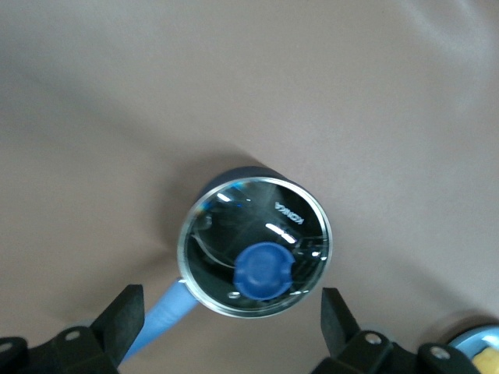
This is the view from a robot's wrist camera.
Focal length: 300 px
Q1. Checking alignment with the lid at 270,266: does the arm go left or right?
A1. Right

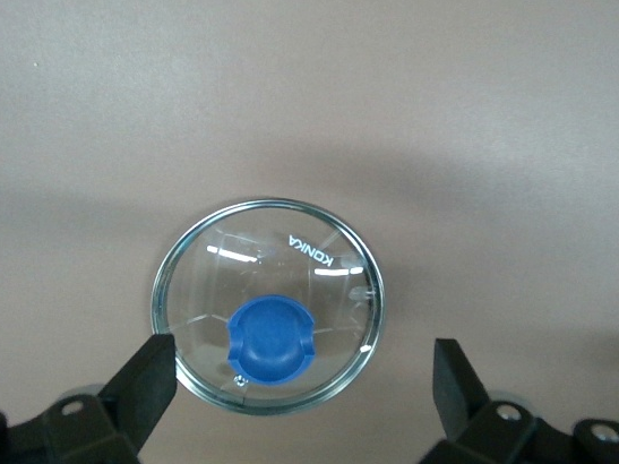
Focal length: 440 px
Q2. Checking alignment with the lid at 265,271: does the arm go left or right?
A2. Left

